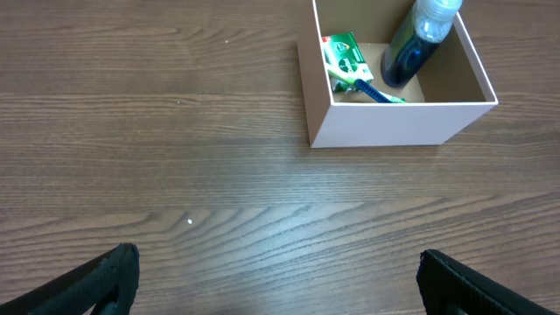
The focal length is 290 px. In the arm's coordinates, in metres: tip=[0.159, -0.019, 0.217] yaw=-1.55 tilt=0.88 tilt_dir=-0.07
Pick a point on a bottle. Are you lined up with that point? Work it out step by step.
Bottle: at (421, 35)
Where the gripper would land, going straight down: (255, 275)
Error right in the picture ≈ 0.182 m
Error up in the picture ≈ 0.266 m
Picture right, in the arm's axes = (cos(yaw), sin(yaw)) = (cos(-1.55), sin(-1.55)) = (0.021, -1.000)
Picture up, in the arm's axes = (-sin(yaw), cos(yaw)) = (1.000, 0.021)
Move = error right × picture right + error up × picture up = 0.182 × (0.021, -1.000) + 0.266 × (1.000, 0.021) = (0.270, -0.176) m
New position = tip + move = (0.159, -0.019) + (0.270, -0.176) = (0.429, -0.195) m
Length of the move = √(0.270² + (-0.176)²) = 0.322 m
Lined up (within 0.02 m)? 0.322 ≥ 0.02, so no
